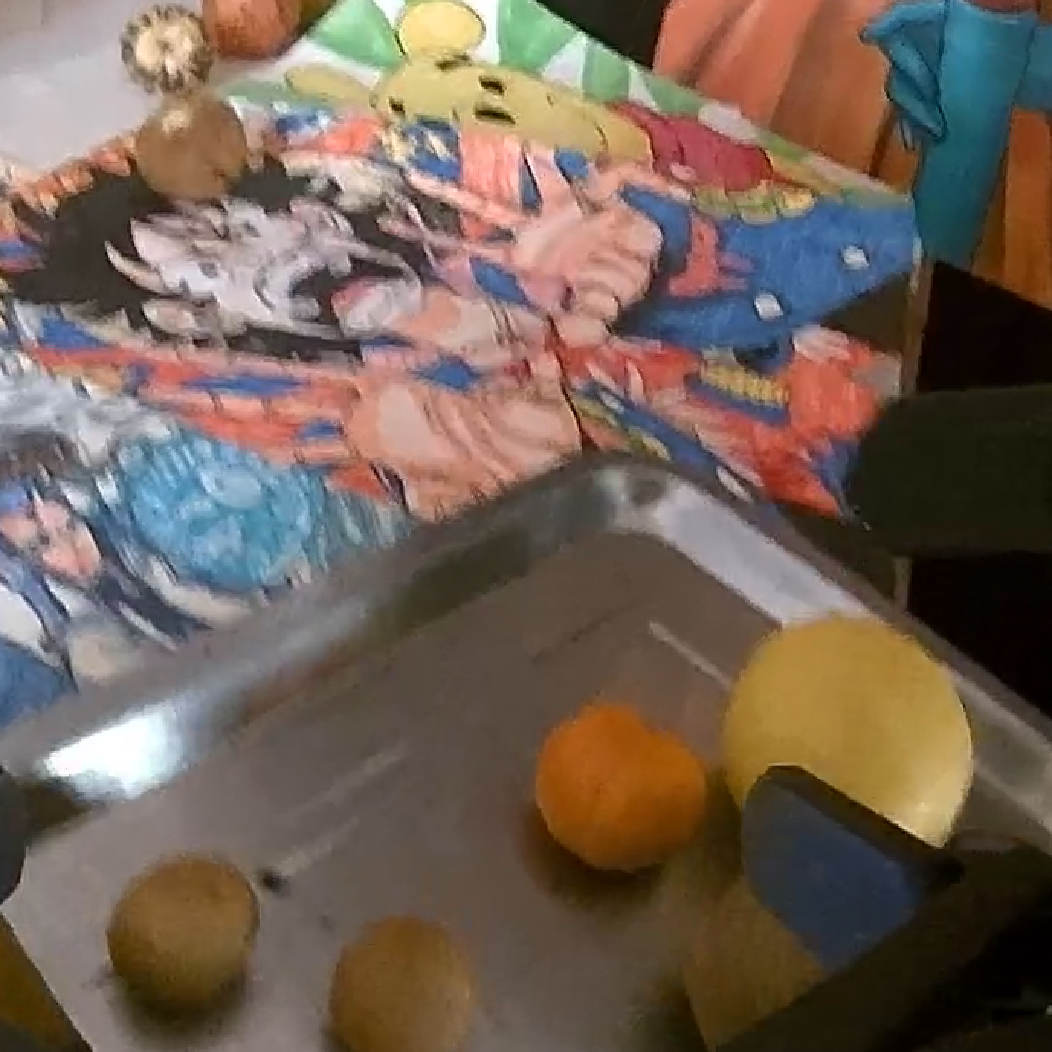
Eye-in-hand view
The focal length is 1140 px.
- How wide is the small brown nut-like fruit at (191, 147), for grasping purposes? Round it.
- 5 centimetres
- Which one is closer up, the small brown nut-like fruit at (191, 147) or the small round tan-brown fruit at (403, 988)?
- The small round tan-brown fruit
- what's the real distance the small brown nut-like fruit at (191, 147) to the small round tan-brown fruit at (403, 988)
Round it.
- 36 centimetres
